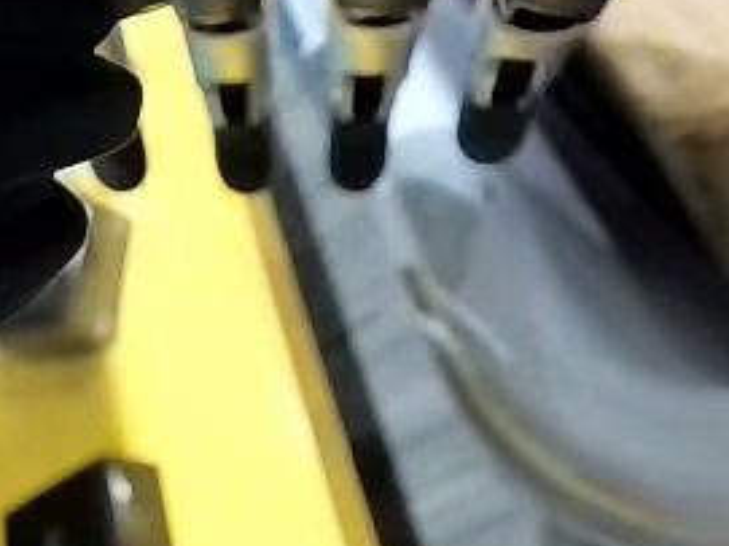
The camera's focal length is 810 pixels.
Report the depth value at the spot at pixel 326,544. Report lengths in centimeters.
about 44.9 centimeters

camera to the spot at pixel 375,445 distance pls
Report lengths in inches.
about 25.7 inches

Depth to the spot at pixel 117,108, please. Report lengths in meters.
about 0.061 meters

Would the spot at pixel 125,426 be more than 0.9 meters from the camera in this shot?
nope

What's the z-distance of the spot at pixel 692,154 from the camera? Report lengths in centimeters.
about 13.1 centimeters

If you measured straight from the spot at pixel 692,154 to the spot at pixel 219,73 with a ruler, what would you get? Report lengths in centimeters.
about 7.3 centimeters

